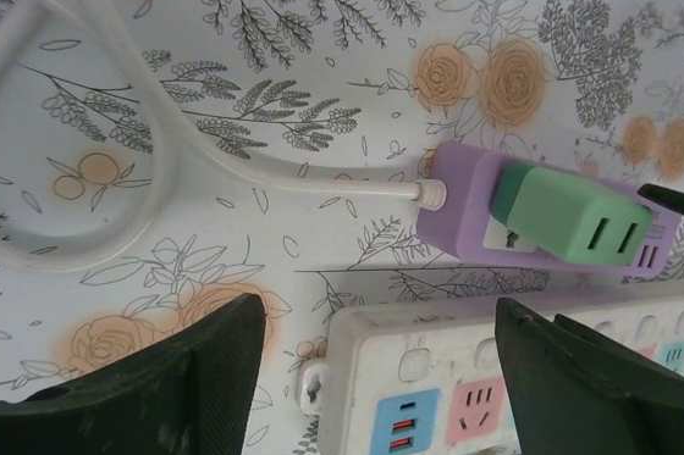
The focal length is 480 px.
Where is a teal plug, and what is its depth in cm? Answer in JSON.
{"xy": [572, 216], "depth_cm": 16.5}
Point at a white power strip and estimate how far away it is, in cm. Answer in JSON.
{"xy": [407, 390], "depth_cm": 21.3}
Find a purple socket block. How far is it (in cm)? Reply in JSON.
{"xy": [469, 170], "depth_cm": 19.7}
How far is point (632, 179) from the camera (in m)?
0.292
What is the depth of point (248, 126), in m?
0.177
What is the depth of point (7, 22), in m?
0.137
